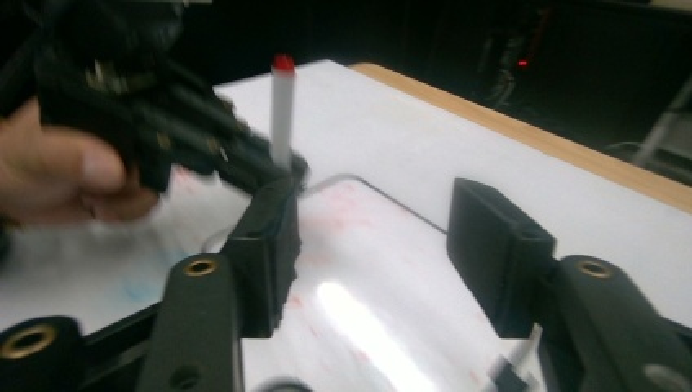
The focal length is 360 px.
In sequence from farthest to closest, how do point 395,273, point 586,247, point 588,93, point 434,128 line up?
1. point 588,93
2. point 434,128
3. point 586,247
4. point 395,273

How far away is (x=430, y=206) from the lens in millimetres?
315

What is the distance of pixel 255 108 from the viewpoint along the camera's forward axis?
454 millimetres

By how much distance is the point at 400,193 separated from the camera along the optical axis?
1.073 feet

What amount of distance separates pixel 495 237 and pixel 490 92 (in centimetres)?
204.6

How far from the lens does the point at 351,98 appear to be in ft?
1.609

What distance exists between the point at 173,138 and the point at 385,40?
1324 mm

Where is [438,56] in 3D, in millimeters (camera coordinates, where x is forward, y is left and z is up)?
(1659, -440, 661)

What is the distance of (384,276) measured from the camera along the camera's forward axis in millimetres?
245

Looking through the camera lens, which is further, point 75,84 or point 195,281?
point 75,84

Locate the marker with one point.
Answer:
[281,115]

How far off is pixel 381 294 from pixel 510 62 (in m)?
1.914

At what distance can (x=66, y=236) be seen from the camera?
0.873 ft

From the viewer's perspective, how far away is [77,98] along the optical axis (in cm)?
16.9

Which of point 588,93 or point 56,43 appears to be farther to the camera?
point 588,93

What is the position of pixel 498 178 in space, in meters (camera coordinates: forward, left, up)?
(0.353, -0.154, 0.018)

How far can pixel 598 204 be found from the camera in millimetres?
326

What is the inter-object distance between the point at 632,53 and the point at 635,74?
3.10 inches
